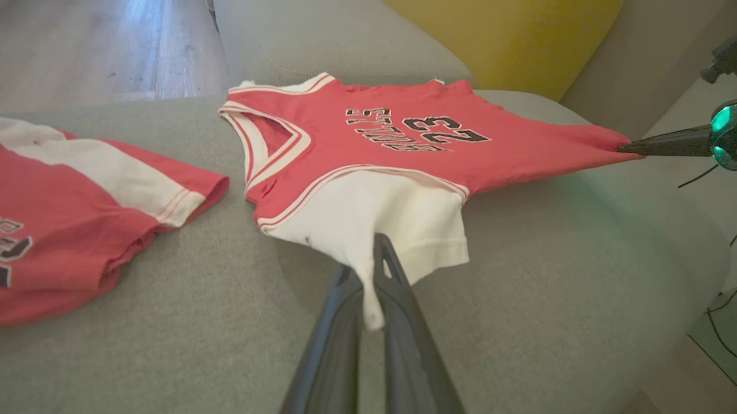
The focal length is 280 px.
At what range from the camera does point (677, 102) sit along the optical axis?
757mm

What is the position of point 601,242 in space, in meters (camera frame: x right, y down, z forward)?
(0.266, 0.027, 0.313)

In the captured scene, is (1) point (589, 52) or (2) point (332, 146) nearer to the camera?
(2) point (332, 146)

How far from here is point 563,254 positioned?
0.932ft

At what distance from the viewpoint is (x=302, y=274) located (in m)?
0.207

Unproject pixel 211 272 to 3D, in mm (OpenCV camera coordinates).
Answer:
(-110, 37, 195)

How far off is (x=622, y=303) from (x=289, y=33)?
728mm

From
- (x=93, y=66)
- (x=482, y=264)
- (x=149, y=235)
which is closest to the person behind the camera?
(x=149, y=235)

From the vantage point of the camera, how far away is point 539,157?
0.953 feet

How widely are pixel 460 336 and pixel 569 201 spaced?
0.821 ft

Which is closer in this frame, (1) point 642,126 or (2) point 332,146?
(2) point 332,146

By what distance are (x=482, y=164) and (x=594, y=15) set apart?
0.755 meters

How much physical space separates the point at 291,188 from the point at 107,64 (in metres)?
1.391

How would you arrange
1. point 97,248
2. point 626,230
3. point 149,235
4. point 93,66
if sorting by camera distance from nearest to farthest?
point 97,248 < point 149,235 < point 626,230 < point 93,66

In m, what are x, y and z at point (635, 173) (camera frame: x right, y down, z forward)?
(0.442, -0.076, 0.448)

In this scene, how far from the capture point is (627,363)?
0.235 metres

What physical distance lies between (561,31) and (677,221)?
0.539 meters

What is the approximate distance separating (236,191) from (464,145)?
23.5 centimetres

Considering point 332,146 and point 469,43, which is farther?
point 469,43

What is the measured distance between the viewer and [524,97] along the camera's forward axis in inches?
23.44

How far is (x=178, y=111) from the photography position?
0.317 meters

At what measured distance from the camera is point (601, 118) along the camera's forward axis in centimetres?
80.9

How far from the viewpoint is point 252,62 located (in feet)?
1.937
